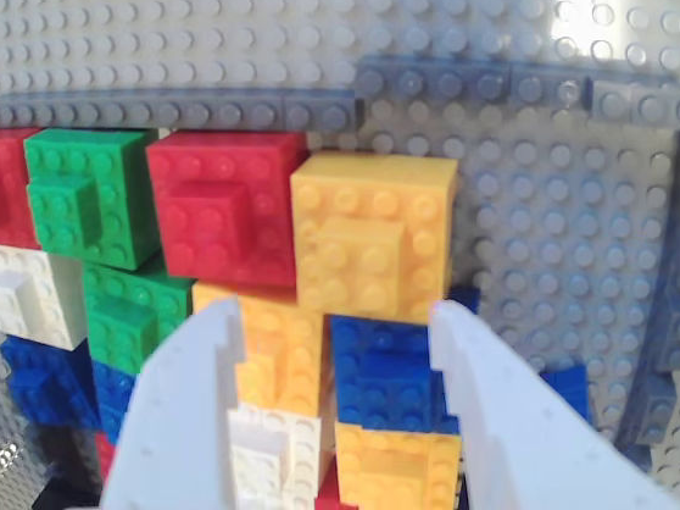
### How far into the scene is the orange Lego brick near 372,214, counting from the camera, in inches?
5 inches

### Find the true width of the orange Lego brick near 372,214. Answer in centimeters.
3 centimeters

